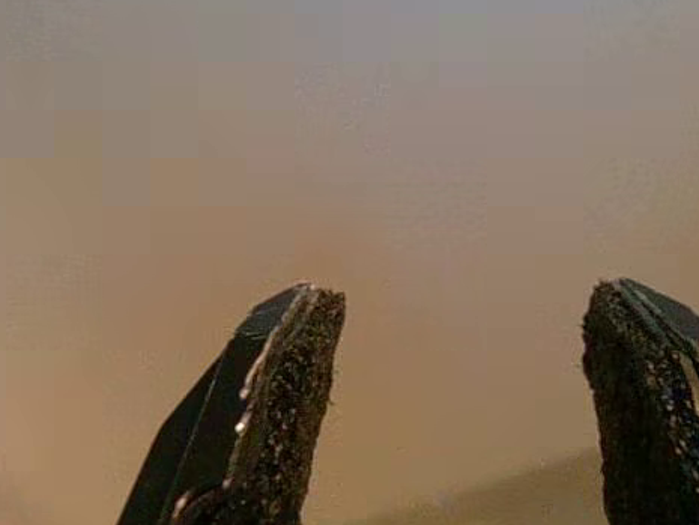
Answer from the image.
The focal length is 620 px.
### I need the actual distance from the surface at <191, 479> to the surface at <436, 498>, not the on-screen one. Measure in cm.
I'd say 82.8 centimetres.

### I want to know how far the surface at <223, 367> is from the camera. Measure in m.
The camera is 0.083 metres from the surface at <223, 367>.

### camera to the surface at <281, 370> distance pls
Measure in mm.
I'd say 86 millimetres.

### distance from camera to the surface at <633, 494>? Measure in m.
I'd say 0.083 metres.

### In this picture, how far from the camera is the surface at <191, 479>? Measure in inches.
Estimated at 2.7 inches.

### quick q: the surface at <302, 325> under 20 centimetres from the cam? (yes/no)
yes

